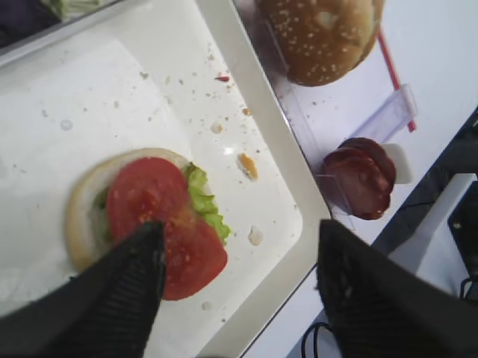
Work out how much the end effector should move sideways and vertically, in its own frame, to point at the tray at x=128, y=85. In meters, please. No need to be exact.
Left 0.07 meters, then up 0.03 meters.
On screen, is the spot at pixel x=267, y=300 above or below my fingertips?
Below.
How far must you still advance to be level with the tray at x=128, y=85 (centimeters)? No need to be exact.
About 12 centimeters.
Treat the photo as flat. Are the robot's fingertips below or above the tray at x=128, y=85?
Below.
